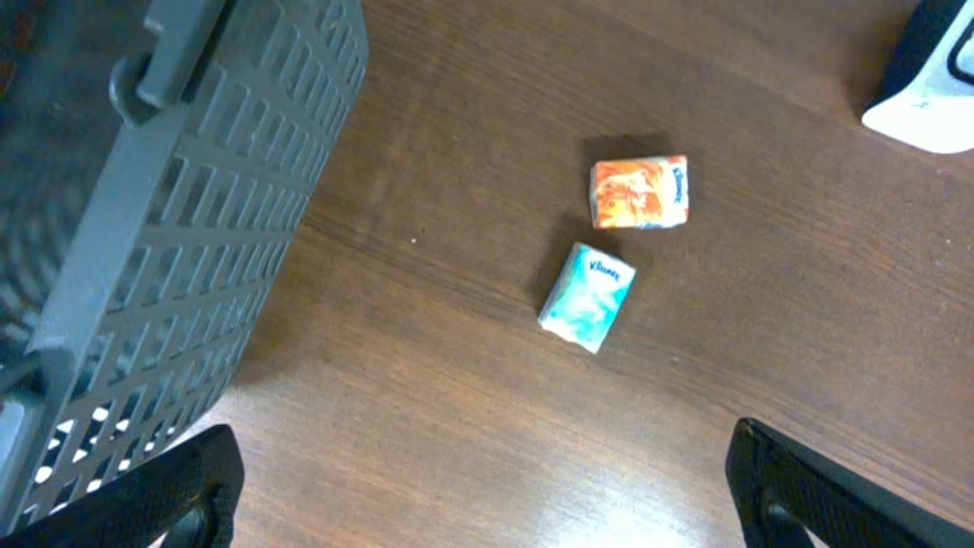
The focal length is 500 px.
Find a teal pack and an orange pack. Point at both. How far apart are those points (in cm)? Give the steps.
Teal pack: pixel (589, 291), depth ≈ 39.2 cm
Orange pack: pixel (641, 197), depth ≈ 39.5 cm
Offset across the image ≈ 8.6 cm
Depth offset = 39.5 - 39.2 = 0.3 cm
Distance = sqrt(offset across the image^2 + depth offset^2) = sqrt(8.6^2 + 0.3^2) = 8.6 cm
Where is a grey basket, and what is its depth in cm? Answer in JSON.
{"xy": [113, 235], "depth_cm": 16.9}
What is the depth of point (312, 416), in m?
0.421
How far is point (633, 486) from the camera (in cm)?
43.0
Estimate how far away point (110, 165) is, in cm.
16.8
